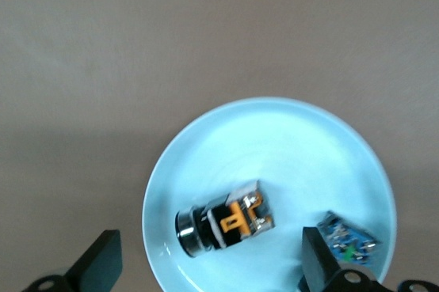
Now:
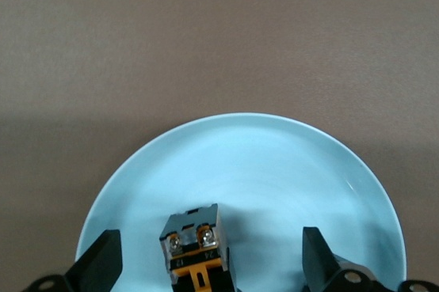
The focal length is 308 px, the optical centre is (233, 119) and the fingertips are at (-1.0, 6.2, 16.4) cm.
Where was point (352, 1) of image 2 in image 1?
[355, 9]
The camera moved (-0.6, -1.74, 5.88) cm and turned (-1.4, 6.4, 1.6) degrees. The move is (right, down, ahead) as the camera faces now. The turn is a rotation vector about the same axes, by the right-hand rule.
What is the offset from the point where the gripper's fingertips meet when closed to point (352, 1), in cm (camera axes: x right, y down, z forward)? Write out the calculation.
In image 1: (355, 9)
Lens distortion: small
Without the rotation = (355, 9) rotated by (1.4, -6.4, -1.6) degrees = (315, 2)
Parallax in x = 315 - 352 = -37 px
Pixels from centre = 315 - 233 = 82 px
Depth = (focal length * move right - pixels from centre * move ahead) / parallax = (308 * (-0.6) - 82 * 5.88) / (-37) = (-184.8 - 482.16) / (-37) = -666.96 / (-37) = 18.0 cm
Right of the camera = (x - centre x) * depth / focal length = (352 - 233) * 18.0 / 308 = 7.0 cm
Down from the camera = (y - centre y) * depth / focal length = (1 - 119) * 18.0 / 308 = -6.9 cm
Offset = (right, down, depth) - fingertips = (7.0, -6.9, 18.0) - (-1.0, 6.2, 16.4) = (8.0, -13.1, 1.6) cm
Between the fingers? no
